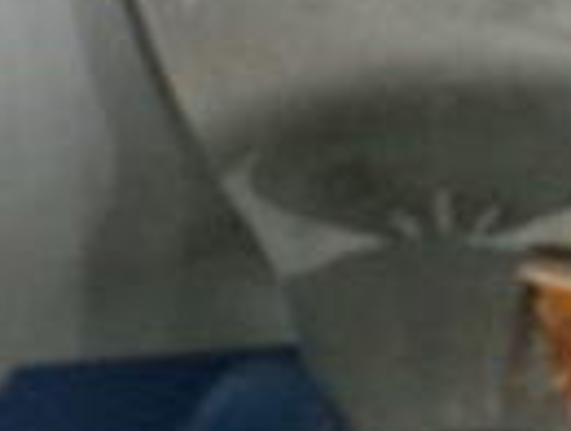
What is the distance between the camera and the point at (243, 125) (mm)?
About 81 mm from the camera.
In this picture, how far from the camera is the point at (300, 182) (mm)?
80 mm, roughly.
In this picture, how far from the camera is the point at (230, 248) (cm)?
Close to 9.3 cm.
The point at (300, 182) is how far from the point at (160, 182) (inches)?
Somewhere around 0.7 in.
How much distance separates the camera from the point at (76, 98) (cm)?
Close to 9.5 cm.
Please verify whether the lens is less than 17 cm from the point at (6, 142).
Yes.
